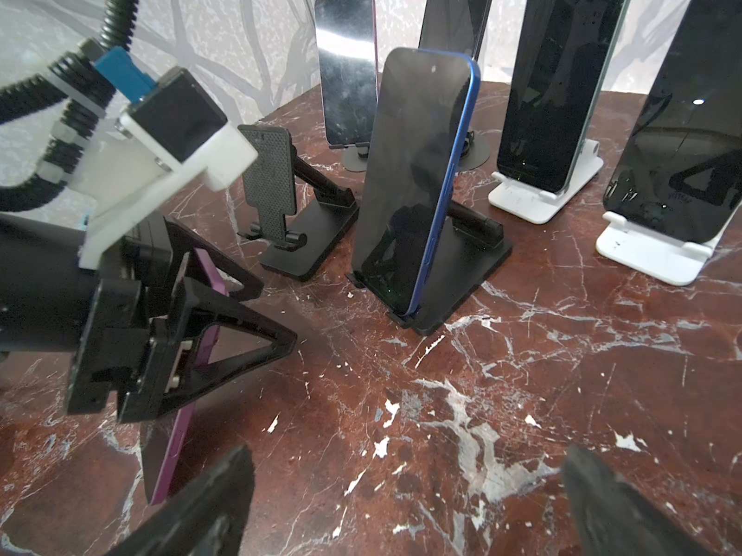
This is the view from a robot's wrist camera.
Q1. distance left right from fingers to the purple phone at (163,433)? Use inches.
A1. left: 6.0

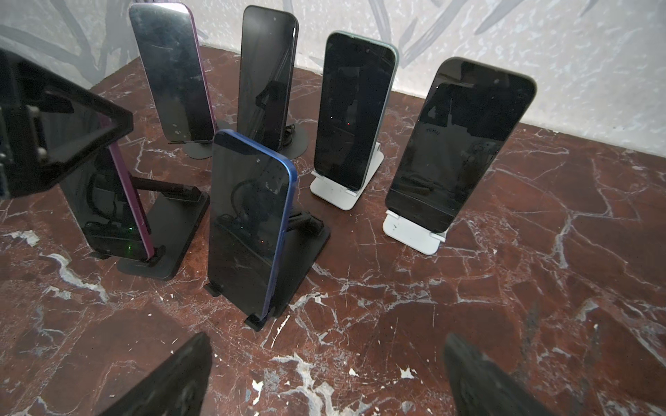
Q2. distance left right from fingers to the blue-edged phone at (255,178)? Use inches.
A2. left: 2.0

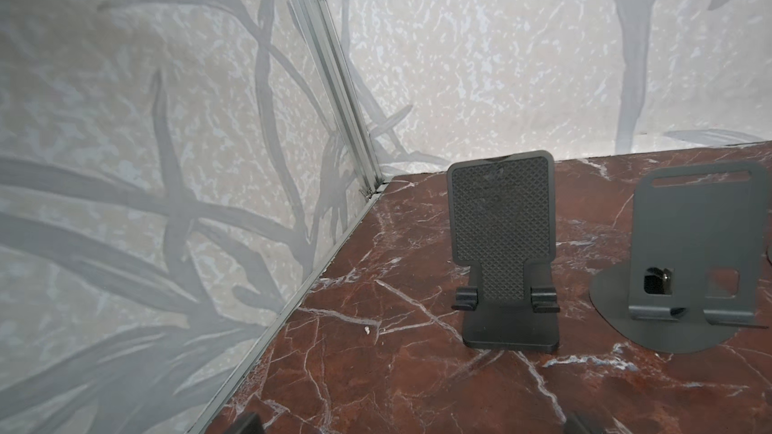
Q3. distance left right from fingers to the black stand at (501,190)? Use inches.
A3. right: 2.3

